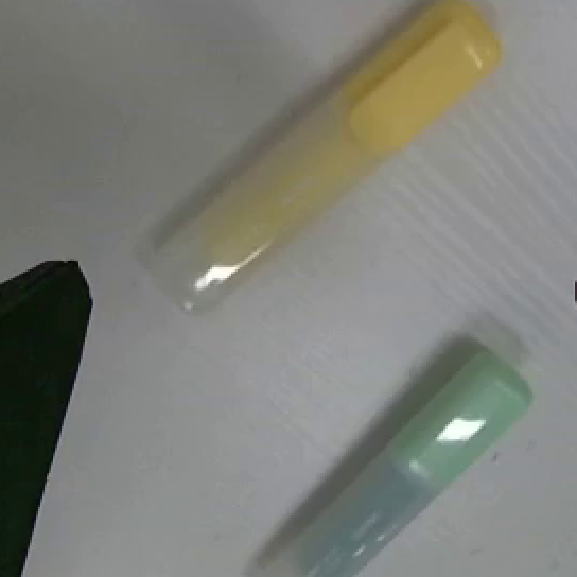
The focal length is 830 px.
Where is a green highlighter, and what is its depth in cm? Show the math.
Position in the image: (465, 418)
Endpoints: (367, 464), (416, 514)
Size in the image = sqrt((416 - 367)**2 + (514 - 464)**2) = 70 px
Actual size ~ 2.3 cm
Distance = focal length * actual size / size in the image = 830 * 2.3 / 70 = 27.3 cm
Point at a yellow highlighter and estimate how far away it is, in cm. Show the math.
Position in the image: (446, 49)
Endpoints: (170, 289), (483, 18)
Size in the image = sqrt((483 - 170)**2 + (289 - 18)**2) = 414 px
Actual size ~ 11.7 cm
Distance = focal length * actual size / size in the image = 830 * 11.7 / 414 = 23.5 cm
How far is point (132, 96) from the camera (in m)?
0.228
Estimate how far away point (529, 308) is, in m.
0.254
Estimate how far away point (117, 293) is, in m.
0.247
